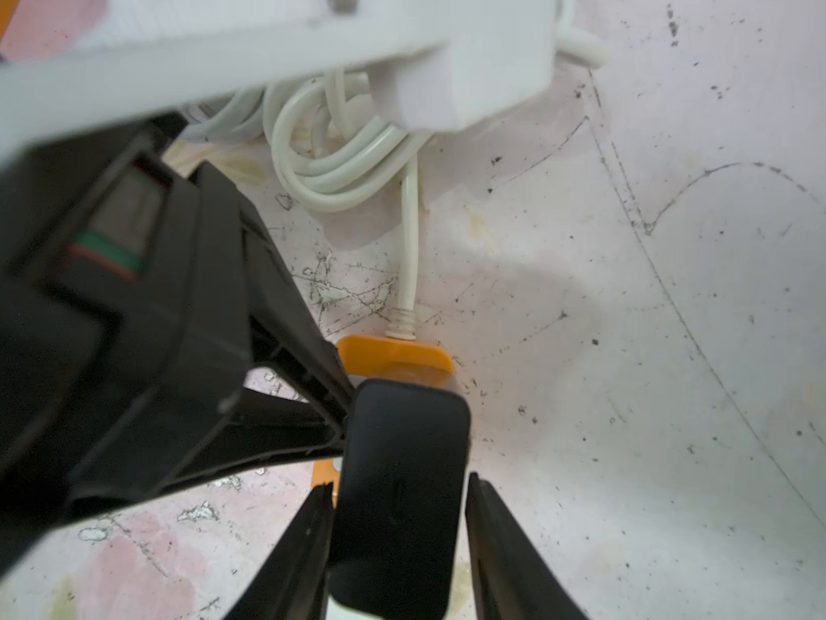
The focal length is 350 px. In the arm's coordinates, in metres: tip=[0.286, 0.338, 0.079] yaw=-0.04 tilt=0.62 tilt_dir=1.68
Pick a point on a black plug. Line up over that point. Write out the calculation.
Black plug: at (399, 495)
Where the gripper would land: (398, 503)
Error right in the image ≈ 0.002 m
Error up in the image ≈ 0.006 m
Image right, in the arm's axes = (cos(yaw), sin(yaw)) = (cos(-0.04), sin(-0.04)) = (0.999, -0.040)
Image up, in the arm's axes = (-sin(yaw), cos(yaw)) = (0.040, 0.999)
Move = error right · image right + error up · image up = 0.002 · (0.999, -0.040) + 0.006 · (0.040, 0.999) = (0.002, 0.006) m
Target = tip + move = (0.286, 0.338) + (0.002, 0.006) = (0.288, 0.344) m
Length of the move = √(0.002² + 0.006²) = 0.006 m
Lined up already (within 0.02 m)? 0.006 < 0.02, so yes
